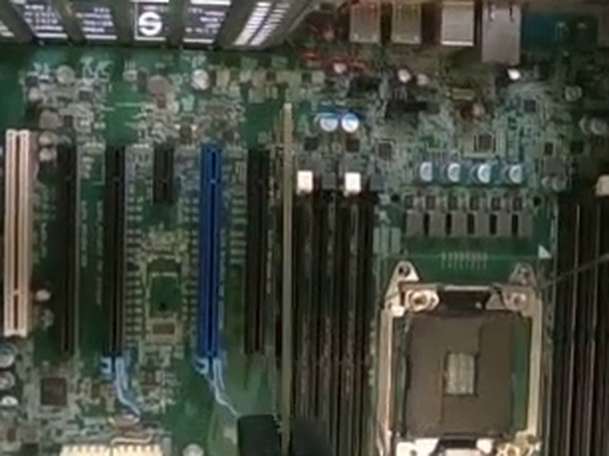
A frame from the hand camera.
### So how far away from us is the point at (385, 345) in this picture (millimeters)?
361 mm

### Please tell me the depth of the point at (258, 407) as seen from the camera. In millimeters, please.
349 mm

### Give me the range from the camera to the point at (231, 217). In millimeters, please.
344 mm

